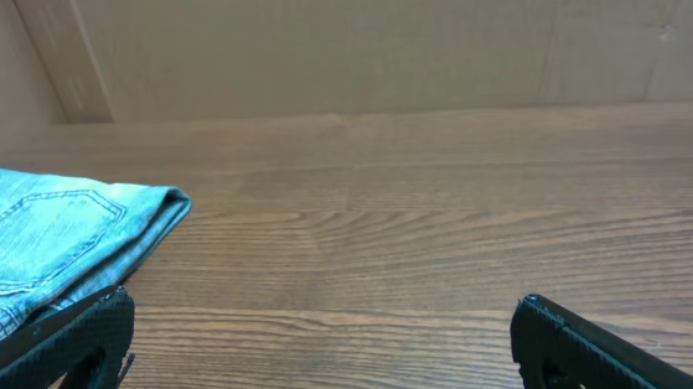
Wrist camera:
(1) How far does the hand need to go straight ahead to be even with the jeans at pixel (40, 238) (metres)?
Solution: That'd be 0.221 metres.
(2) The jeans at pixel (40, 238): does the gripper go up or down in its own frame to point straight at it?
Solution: Move the gripper down.
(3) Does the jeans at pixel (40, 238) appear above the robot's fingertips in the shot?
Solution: Yes.
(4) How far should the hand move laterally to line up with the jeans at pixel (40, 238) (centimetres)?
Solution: That's 25.6 centimetres left.
